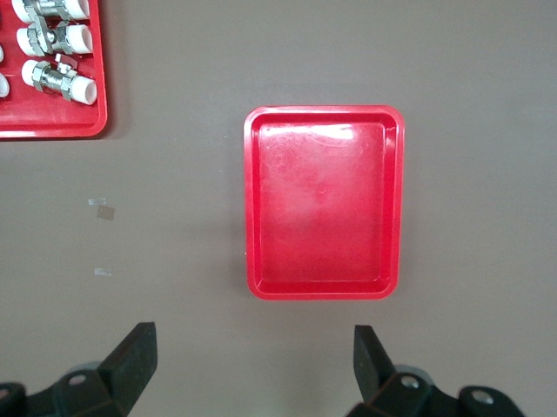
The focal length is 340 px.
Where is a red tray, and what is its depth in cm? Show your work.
Pixel: (324, 165)
Opposite edges: (324, 106), (324, 299)
Size in the image = 299 - 106 = 193 px
Physical size ~ 33.0 cm
Distance from the camera = focal length * physical size / size in the image = 340 * 33.0 / 193 = 58.1 cm
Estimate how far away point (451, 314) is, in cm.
62.8
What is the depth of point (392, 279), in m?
0.591
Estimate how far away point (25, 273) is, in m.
0.623
